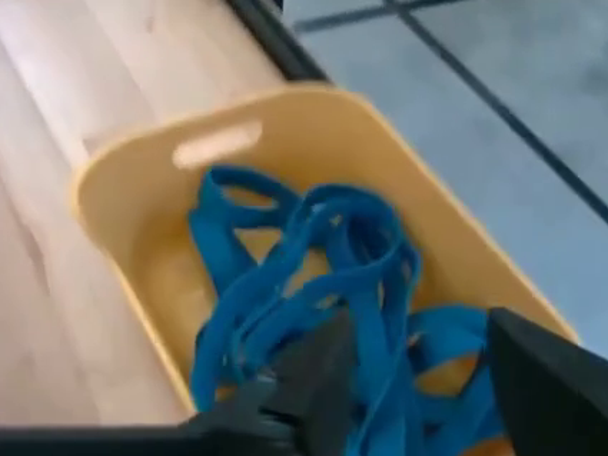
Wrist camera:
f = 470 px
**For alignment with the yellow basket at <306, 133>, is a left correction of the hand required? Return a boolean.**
True

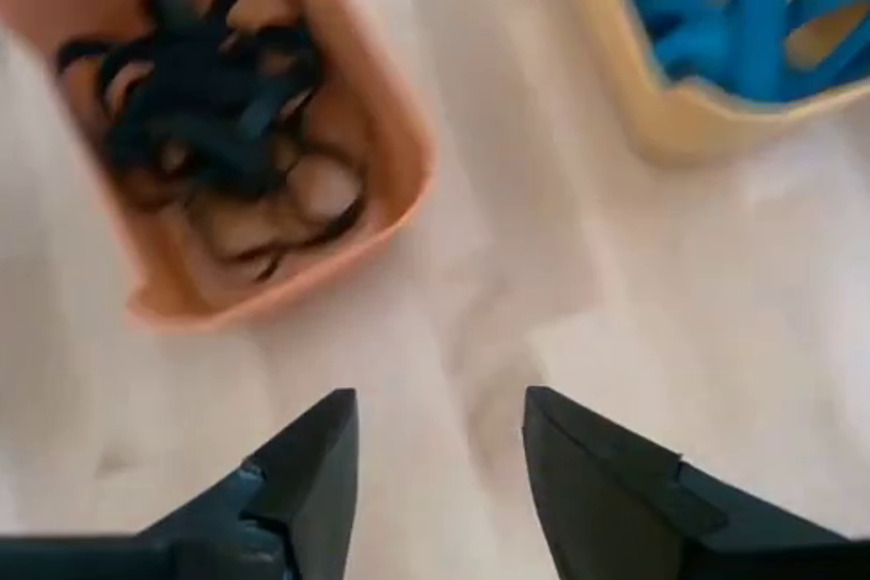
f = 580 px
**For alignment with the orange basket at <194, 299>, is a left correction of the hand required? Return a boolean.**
True

